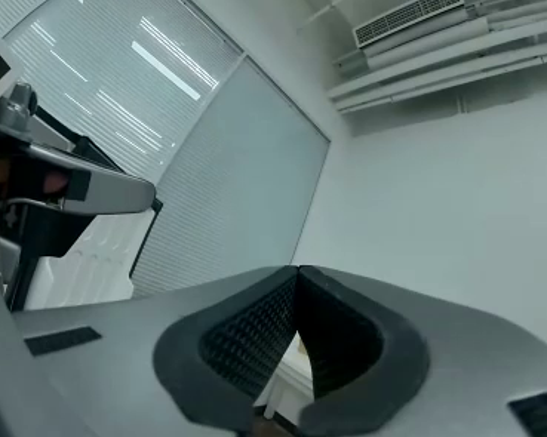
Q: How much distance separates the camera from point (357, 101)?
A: 176.7 centimetres.
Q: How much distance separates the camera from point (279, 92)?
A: 154.3 centimetres.
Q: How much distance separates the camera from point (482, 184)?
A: 109.9 centimetres.
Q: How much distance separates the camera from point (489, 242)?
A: 100.2 centimetres.
